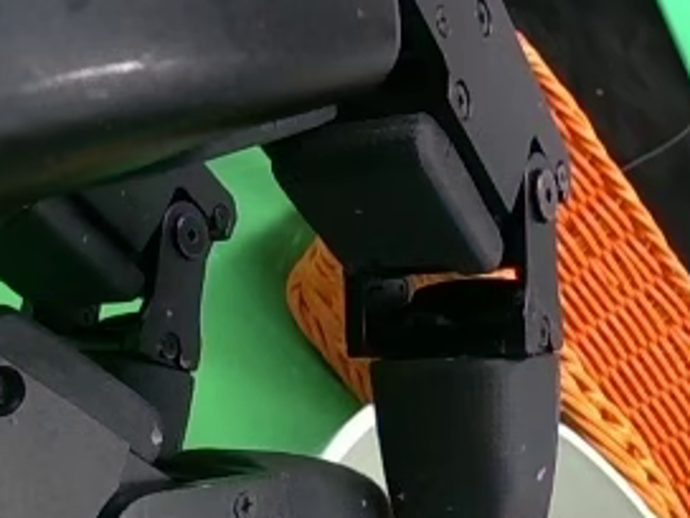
### What's the depth to the point at (599, 336)?
47 centimeters.

### What's the depth to the point at (260, 313)?
36 centimeters.

### What's the depth to the point at (511, 11)?
94 centimeters.

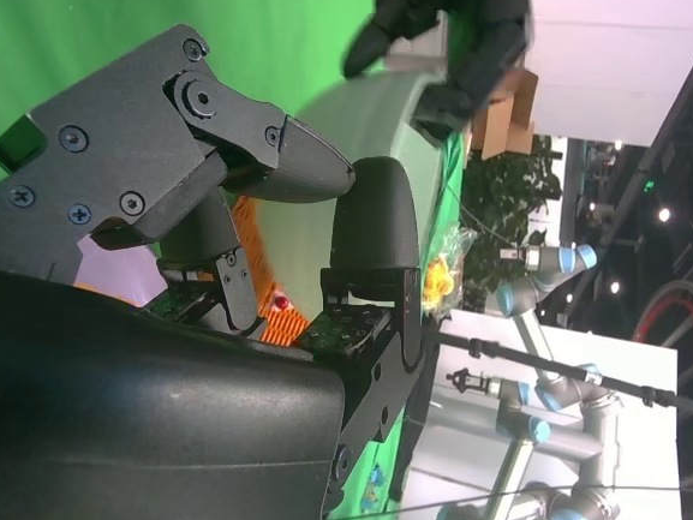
### What's the depth to the point at (23, 406)?
6 centimeters.

### What's the depth to the point at (292, 453)?
9 centimeters.

### What's the depth to the point at (53, 211)?
8 centimeters.

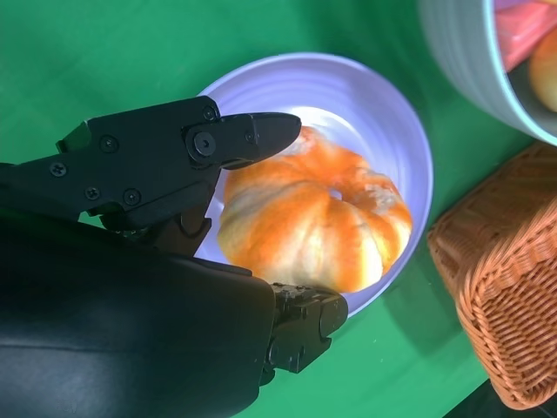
### What's the depth to the point at (505, 192)?
25 centimeters.

### What's the depth to the point at (513, 107)?
14 centimeters.

### What's the depth to the point at (172, 198)?
10 centimeters.

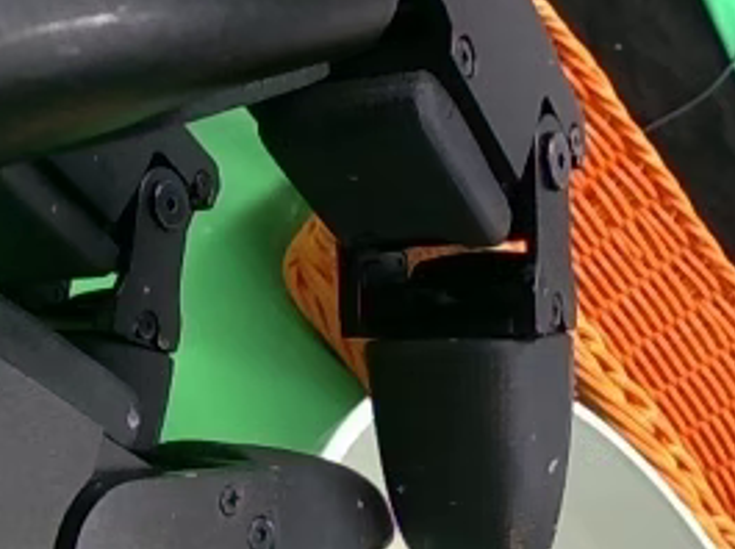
### What's the depth to the point at (719, 79)?
90 centimeters.

### What's the depth to the point at (278, 259)?
38 centimeters.

### What's the depth to the point at (597, 31)?
93 centimeters.

